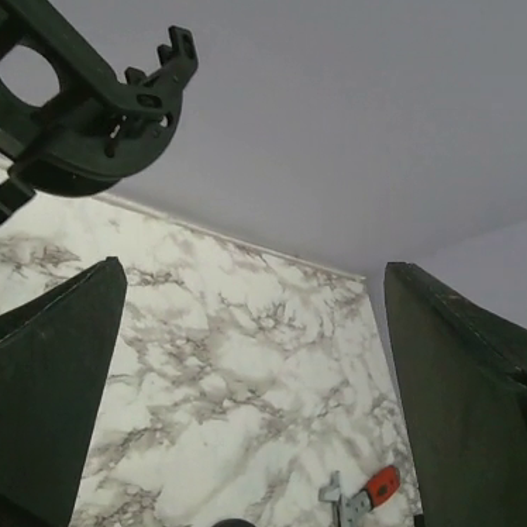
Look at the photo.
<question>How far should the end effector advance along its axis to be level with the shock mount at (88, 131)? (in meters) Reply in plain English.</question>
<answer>The forward offset of the shock mount at (88, 131) from the gripper's fingertips along the approach axis is 0.060 m.</answer>
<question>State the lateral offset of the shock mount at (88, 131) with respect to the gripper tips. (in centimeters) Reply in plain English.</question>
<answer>The lateral offset of the shock mount at (88, 131) from the gripper fingertips is 6.0 cm to the left.</answer>
